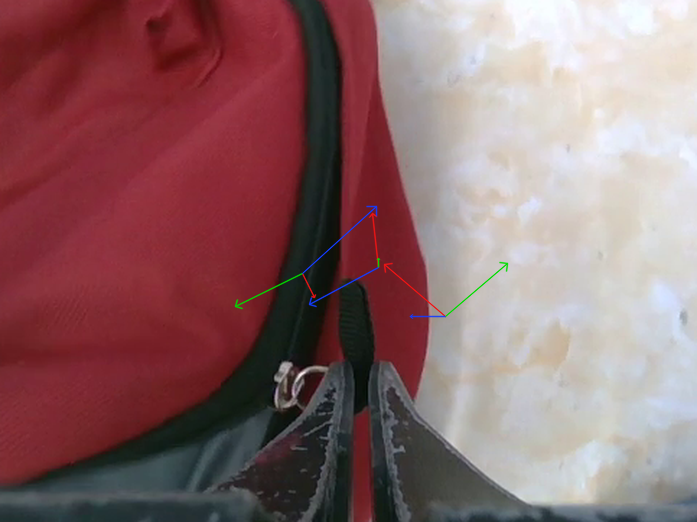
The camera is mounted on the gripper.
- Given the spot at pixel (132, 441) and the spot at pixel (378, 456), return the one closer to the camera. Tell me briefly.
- Going with the spot at pixel (378, 456).
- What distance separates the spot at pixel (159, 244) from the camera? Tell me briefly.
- The camera is 19.2 cm from the spot at pixel (159, 244).
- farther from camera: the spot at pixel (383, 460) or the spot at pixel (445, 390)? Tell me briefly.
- I think the spot at pixel (445, 390).
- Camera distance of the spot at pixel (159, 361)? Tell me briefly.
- That's 19.0 cm.
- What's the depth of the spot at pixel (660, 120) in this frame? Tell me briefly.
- About 28.6 cm.
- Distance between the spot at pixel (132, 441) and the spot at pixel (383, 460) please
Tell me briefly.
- They're about 13.2 cm apart.
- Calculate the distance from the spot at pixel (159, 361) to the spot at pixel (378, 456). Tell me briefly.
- About 11.7 cm apart.
